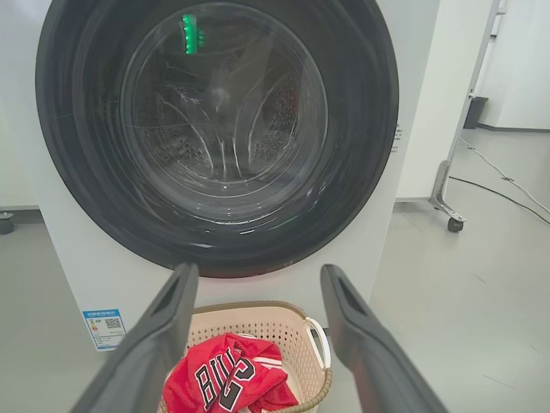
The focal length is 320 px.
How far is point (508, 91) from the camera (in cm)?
271.1
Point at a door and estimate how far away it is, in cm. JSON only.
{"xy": [217, 133], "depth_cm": 47.2}
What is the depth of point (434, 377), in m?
0.58
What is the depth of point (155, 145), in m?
0.46
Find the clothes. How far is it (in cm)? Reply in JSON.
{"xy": [223, 379], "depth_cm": 46.2}
